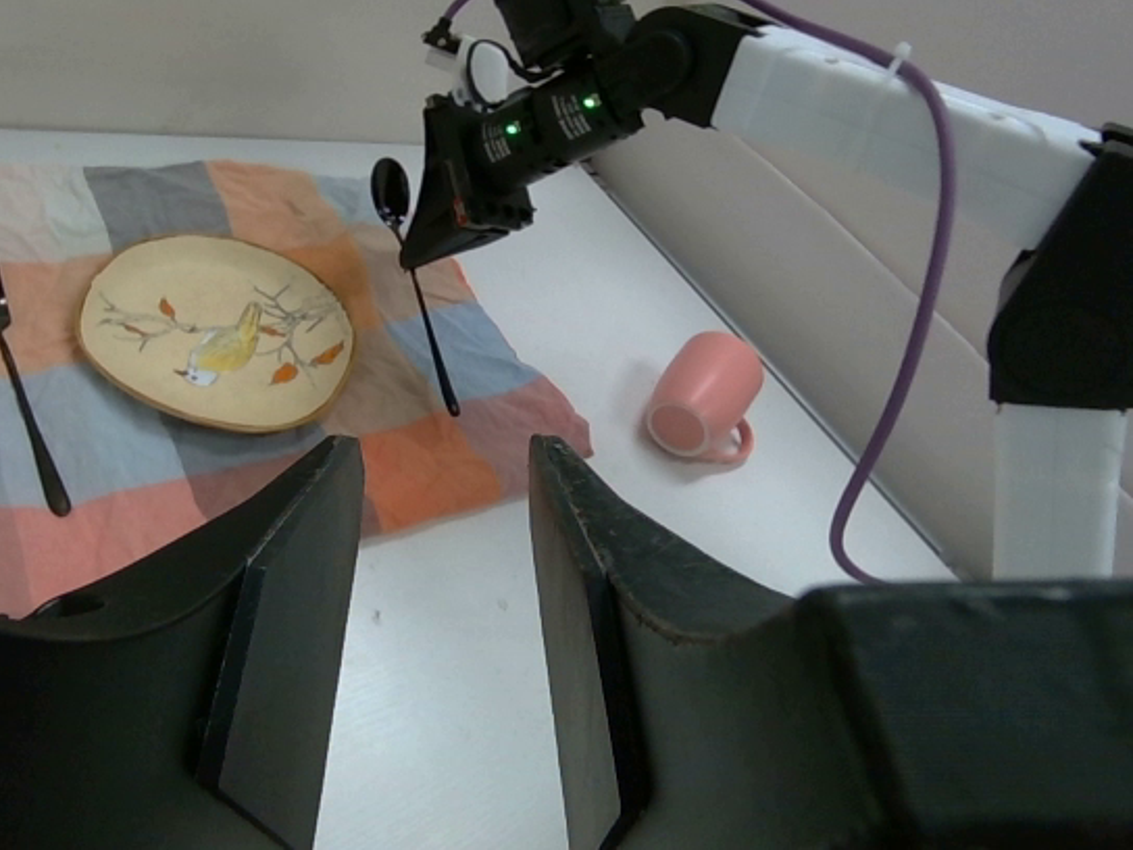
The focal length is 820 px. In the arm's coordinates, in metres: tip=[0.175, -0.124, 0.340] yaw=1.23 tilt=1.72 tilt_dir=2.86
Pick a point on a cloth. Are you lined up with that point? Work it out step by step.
Cloth: at (427, 478)
Spot straight below the gripper: below the picture
Error right in the picture ≈ 0.098 m
Error up in the picture ≈ 0.276 m
Picture right, in the arm's axes = (cos(yaw), sin(yaw)) = (cos(1.23), sin(1.23)) = (0.334, 0.942)
Picture up, in the arm's axes = (-sin(yaw), cos(yaw)) = (-0.942, 0.334)
Move = error right * picture right + error up * picture up = 0.098 * (0.334, 0.942) + 0.276 * (-0.942, 0.334) = (-0.227, 0.184) m
Target = tip + move = (0.175, -0.124) + (-0.227, 0.184) = (-0.052, 0.060) m
Distance to move = sqrt((-0.227)^2 + 0.184^2) = 0.292 m
Lined up (within 0.02 m)? 0.292 >= 0.02, so no
